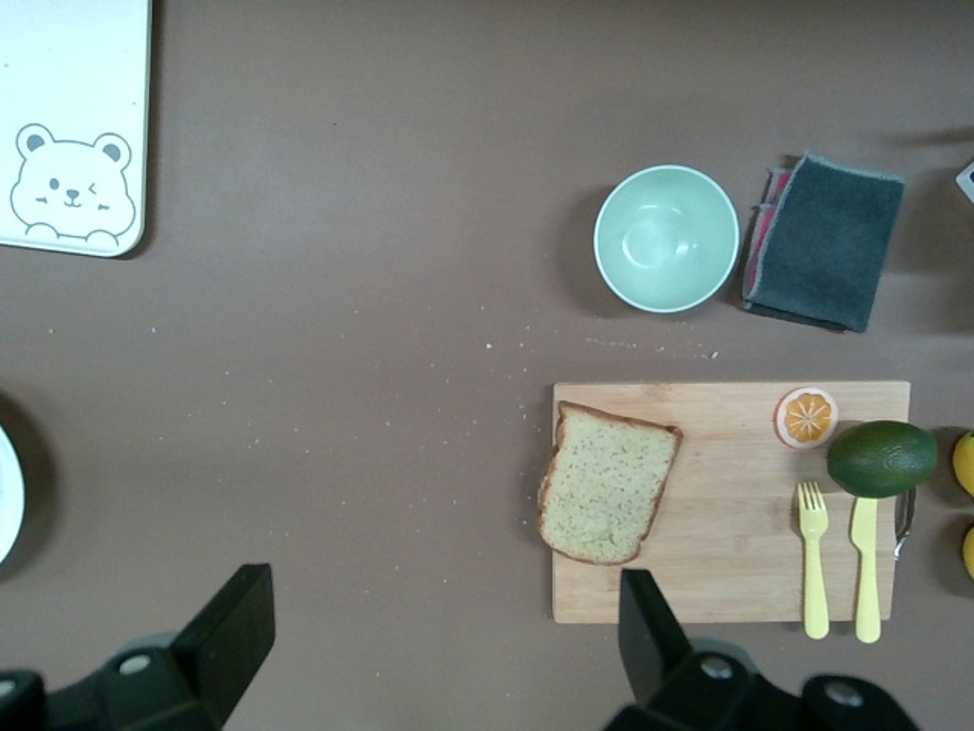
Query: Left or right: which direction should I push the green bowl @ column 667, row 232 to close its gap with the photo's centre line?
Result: left
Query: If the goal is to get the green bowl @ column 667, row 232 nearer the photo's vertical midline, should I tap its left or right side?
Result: right
